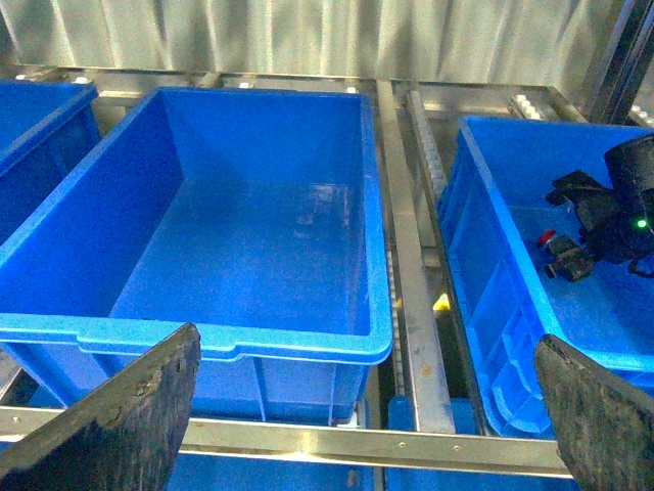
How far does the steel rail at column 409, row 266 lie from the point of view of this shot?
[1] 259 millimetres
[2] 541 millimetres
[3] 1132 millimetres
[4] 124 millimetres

[2] 541 millimetres

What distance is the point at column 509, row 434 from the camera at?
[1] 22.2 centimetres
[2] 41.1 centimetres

[2] 41.1 centimetres

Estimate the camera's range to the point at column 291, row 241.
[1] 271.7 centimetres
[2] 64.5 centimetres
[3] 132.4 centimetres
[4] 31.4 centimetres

[2] 64.5 centimetres

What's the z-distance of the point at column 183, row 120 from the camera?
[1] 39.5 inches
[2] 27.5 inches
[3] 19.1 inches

[2] 27.5 inches

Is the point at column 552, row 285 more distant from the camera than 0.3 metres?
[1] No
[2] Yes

[2] Yes

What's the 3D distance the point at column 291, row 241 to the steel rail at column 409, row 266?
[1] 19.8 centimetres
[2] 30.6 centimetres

[1] 19.8 centimetres

